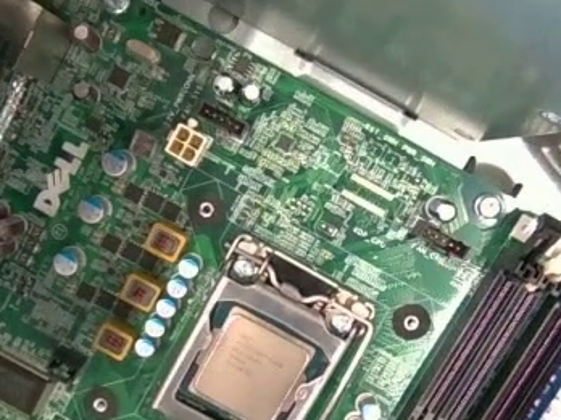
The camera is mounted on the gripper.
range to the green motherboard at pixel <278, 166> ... 20 centimetres
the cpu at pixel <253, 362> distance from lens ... 20 centimetres
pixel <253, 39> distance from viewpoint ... 21 centimetres
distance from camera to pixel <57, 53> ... 19 centimetres
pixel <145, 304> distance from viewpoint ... 20 centimetres
